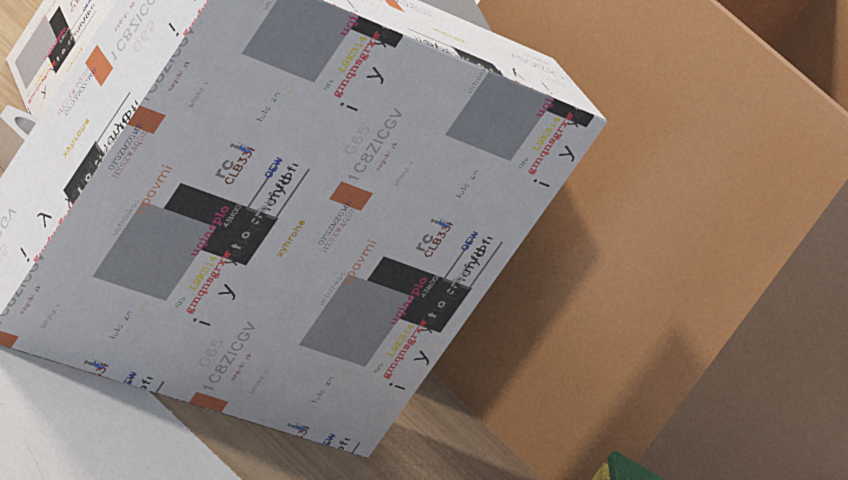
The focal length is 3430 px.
- Find the depth of the spot at pixel <330, 391>.
- approximately 1.43 meters
- What's the camera depth reading for the spot at pixel <799, 477>?
- approximately 1.71 meters
- How far away does the spot at pixel <317, 79> sit from the point where this was shot?
- approximately 1.33 meters
- Say whether the spot at pixel <730, 276> sits closer to the lens than the spot at pixel <86, 181> does.
- no
- Give the depth of the spot at pixel <202, 292> relative to the camera.
- approximately 1.36 meters
